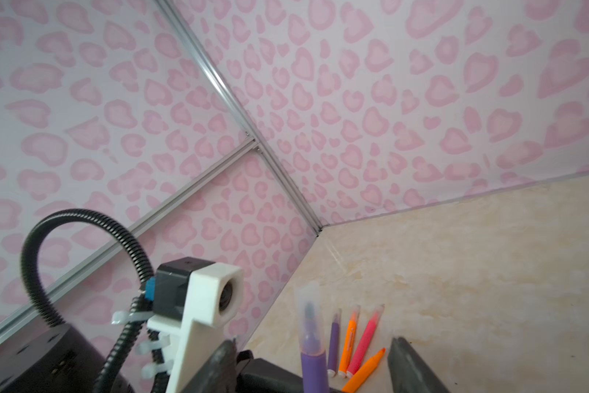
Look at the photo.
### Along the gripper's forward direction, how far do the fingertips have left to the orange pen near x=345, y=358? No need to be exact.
216 millimetres

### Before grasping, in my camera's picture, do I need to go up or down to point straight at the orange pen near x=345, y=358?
down

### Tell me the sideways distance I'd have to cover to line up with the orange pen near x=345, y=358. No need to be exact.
65 millimetres to the right

